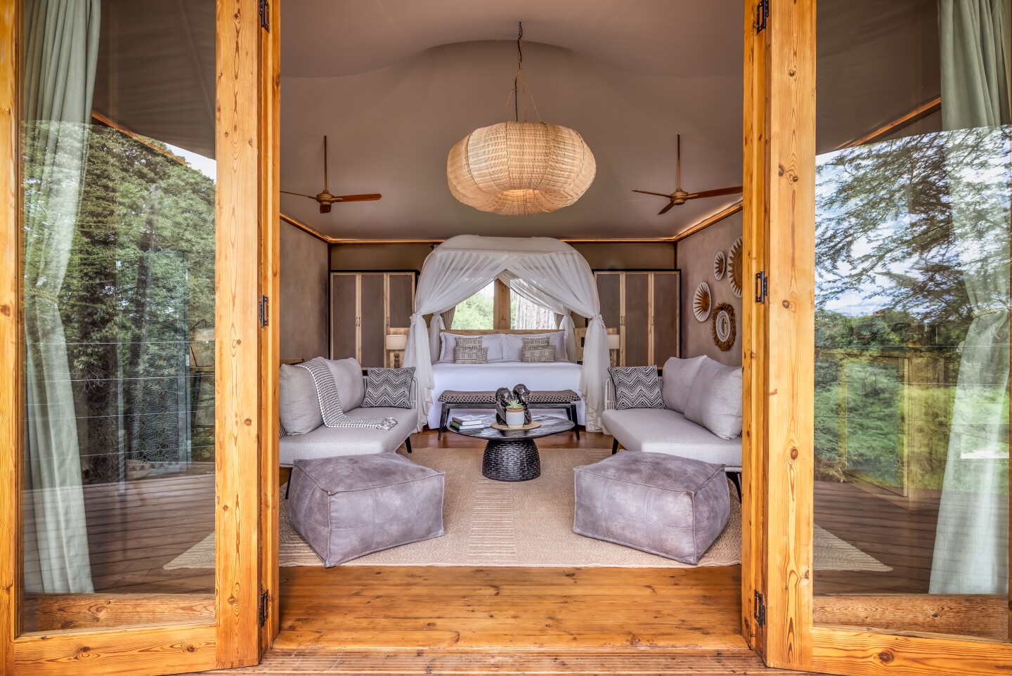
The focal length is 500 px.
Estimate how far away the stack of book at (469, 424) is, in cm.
376.6
